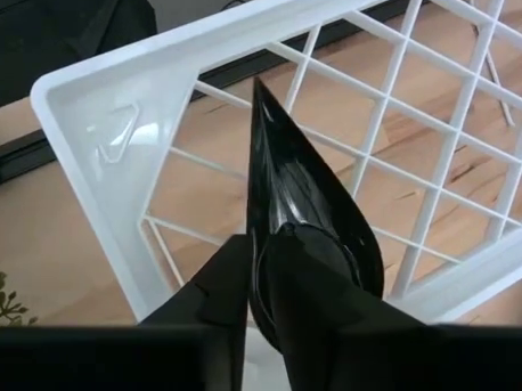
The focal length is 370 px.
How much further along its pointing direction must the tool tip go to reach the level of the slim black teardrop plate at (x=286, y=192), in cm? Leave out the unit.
0.9
